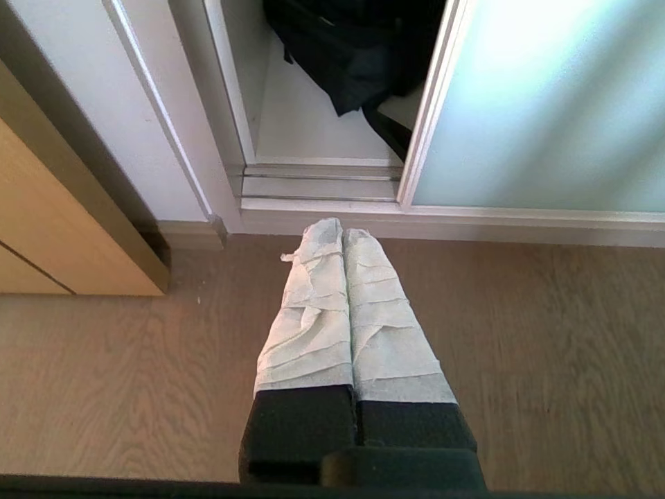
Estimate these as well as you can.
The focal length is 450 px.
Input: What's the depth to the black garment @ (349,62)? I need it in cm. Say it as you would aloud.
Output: Seventy-three centimetres
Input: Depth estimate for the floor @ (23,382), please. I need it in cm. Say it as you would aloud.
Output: Sixty-six centimetres
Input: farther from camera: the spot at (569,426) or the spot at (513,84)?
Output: The spot at (569,426)
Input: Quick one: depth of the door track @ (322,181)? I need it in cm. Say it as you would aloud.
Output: Seventy-four centimetres
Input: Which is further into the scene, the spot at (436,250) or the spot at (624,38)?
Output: The spot at (436,250)
